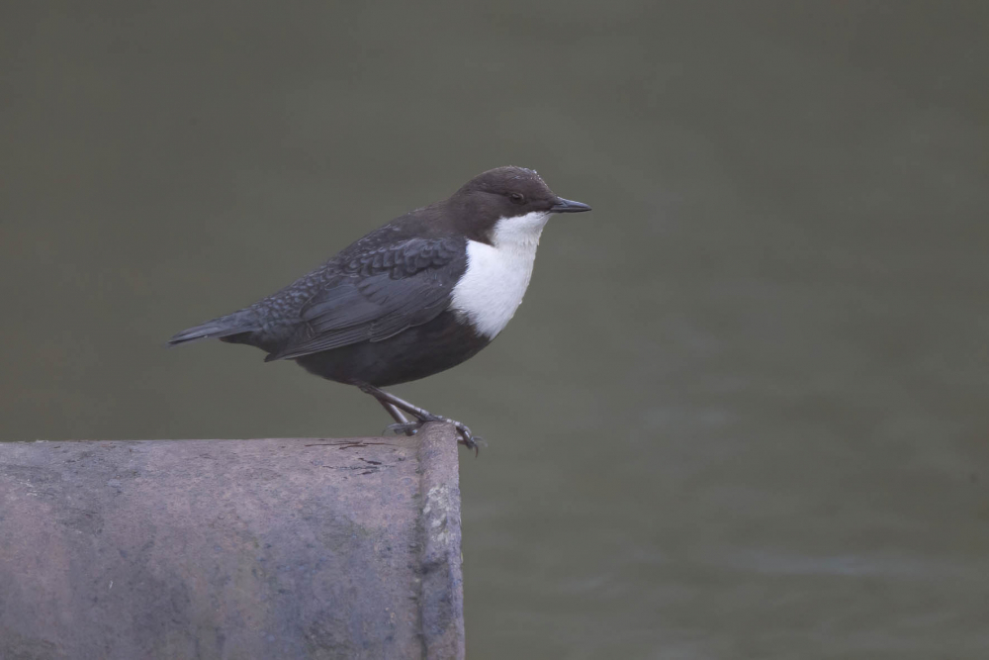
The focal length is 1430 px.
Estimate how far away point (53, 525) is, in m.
0.466
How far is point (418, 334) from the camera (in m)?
0.556
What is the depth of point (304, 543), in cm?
46.5
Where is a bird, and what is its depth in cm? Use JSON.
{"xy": [408, 294], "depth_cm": 55.3}
